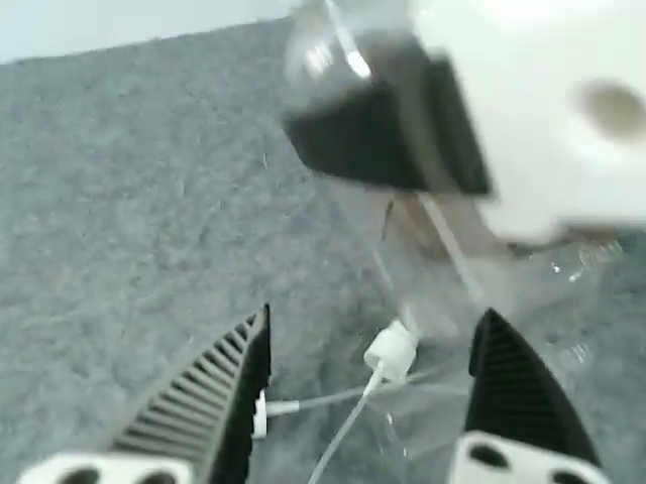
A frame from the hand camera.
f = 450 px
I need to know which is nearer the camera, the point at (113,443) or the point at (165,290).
point at (113,443)
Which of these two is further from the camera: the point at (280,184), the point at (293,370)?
point at (280,184)
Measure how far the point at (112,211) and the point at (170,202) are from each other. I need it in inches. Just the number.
1.5
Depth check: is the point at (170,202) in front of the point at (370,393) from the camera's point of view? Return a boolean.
False
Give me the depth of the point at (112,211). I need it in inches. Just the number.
12.3
